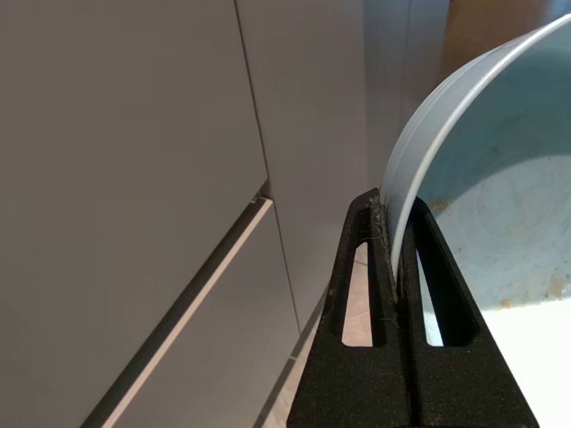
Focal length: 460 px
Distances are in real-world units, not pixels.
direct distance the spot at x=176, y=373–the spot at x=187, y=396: 2 in
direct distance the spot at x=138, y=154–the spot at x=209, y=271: 6 in
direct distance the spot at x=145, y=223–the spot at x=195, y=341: 6 in
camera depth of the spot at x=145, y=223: 13 in
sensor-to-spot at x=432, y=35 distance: 38 in
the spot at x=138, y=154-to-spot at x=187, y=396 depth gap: 5 in
